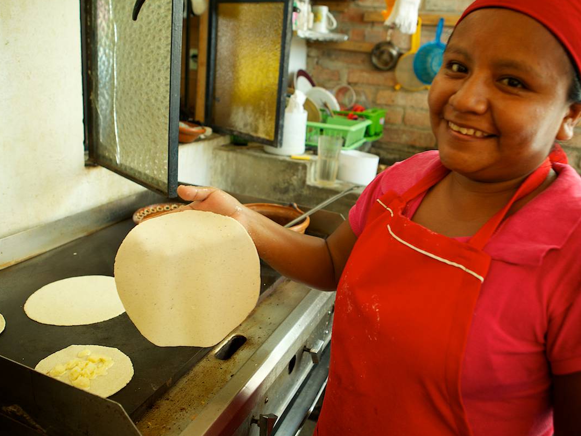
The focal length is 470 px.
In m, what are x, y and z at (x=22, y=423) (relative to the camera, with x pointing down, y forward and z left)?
(0.37, 0.85, 0.49)

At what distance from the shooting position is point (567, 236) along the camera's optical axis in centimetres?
70

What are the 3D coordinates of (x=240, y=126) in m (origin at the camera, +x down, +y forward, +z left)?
(-0.51, 2.58, 0.28)

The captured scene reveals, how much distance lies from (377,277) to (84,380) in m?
0.62

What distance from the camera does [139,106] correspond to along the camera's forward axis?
1514mm

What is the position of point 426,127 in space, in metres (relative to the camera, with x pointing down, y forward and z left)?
(-0.72, 3.73, -1.08)

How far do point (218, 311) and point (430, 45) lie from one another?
300cm

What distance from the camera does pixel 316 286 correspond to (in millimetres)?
1169

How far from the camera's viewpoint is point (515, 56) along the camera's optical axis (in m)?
0.71

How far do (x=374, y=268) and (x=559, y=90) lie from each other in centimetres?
42

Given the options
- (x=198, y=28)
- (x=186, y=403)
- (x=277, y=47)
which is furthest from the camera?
(x=198, y=28)

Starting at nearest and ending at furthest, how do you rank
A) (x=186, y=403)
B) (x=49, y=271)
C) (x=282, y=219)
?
(x=186, y=403)
(x=49, y=271)
(x=282, y=219)

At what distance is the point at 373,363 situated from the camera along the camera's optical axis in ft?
2.85

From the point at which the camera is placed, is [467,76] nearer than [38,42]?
Yes

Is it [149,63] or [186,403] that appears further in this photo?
[149,63]

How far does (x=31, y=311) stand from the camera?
118cm

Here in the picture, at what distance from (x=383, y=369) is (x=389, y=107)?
322 centimetres

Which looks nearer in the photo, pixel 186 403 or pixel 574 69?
pixel 574 69

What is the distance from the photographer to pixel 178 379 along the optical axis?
1.00m

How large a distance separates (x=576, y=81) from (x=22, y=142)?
1.48 metres

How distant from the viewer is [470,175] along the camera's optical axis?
807mm

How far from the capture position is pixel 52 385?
736 mm

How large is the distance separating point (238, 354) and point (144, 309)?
242 mm
